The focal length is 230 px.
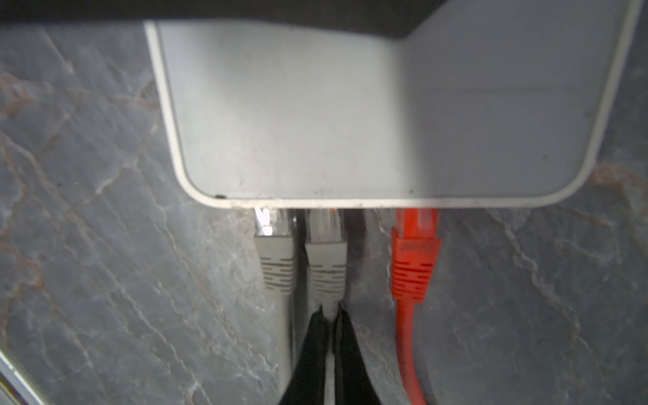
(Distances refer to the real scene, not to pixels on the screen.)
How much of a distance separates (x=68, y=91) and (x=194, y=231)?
60 millimetres

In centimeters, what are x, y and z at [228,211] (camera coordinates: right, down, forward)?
(-3.7, 0.6, 8.6)

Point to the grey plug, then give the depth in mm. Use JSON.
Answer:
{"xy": [326, 252], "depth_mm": 76}

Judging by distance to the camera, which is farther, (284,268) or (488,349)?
(488,349)

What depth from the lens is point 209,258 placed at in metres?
0.09

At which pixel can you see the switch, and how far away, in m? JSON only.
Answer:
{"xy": [350, 123], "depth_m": 0.059}

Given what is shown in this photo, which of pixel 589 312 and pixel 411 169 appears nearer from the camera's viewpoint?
pixel 411 169

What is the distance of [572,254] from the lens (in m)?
0.08

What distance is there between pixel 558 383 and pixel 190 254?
0.552ft

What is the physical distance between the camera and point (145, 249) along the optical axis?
3.68 inches

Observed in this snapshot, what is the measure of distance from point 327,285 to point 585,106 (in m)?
0.08

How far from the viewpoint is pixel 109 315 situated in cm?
10.5

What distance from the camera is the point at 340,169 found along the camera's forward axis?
0.208ft

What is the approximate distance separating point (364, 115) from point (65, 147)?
10.8 cm

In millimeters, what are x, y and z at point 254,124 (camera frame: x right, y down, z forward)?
(-19, -17, 60)

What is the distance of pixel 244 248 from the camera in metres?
0.09

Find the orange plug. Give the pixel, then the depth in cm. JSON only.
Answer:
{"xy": [413, 259], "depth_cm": 7.2}

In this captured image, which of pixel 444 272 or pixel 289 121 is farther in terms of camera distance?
pixel 444 272

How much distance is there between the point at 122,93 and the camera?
7.6 centimetres

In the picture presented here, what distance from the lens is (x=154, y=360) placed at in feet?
0.36
